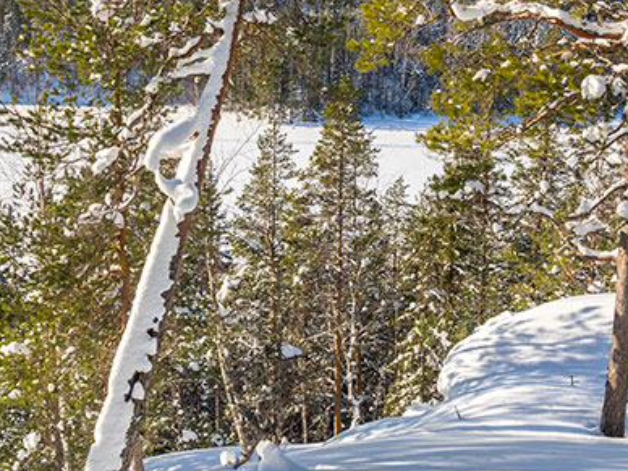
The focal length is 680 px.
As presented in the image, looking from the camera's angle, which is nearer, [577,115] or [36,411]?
[577,115]

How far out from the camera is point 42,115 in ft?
32.9

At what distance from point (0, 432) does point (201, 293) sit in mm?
7592

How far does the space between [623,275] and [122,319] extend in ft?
24.8

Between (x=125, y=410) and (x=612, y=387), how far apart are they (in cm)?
630

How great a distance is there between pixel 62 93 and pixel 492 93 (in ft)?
20.3

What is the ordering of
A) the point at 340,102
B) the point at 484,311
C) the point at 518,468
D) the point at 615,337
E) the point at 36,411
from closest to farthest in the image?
the point at 518,468
the point at 615,337
the point at 36,411
the point at 340,102
the point at 484,311

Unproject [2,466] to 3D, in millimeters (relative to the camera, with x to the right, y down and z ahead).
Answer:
(-9205, 6920, 21587)

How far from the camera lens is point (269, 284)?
25.0 meters

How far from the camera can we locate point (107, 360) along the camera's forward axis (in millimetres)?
12007

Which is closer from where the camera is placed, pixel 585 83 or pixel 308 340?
pixel 585 83

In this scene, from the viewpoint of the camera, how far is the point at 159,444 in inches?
1011

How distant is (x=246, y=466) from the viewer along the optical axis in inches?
259

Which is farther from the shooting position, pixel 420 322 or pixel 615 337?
pixel 420 322

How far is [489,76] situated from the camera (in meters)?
7.64

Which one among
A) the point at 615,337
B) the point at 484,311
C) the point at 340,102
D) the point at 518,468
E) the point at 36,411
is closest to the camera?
the point at 518,468

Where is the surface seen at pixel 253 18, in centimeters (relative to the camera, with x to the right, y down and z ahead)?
(-76, -284, 897)

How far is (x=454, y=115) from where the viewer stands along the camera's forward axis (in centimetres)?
789

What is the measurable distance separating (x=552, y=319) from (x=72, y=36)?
10190mm

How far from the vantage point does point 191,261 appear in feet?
84.7

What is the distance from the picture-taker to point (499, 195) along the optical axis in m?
21.9

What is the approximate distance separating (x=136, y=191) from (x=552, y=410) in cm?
699

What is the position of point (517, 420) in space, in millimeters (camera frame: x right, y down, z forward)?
(2933, 2635, 9505)
